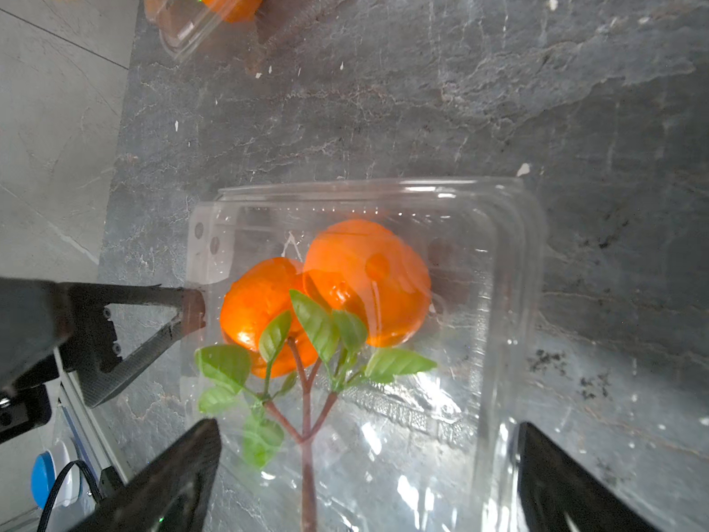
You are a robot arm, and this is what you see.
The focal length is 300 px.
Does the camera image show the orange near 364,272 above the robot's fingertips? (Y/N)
Y.
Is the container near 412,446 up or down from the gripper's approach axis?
Move down.
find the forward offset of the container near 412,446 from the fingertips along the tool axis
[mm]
45 millimeters more.
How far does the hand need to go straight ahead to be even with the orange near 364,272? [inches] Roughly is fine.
Roughly 2 inches.
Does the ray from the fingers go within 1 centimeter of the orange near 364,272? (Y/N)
N
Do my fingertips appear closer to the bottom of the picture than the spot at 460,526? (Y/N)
N.
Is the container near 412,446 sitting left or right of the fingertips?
Hmm, right.
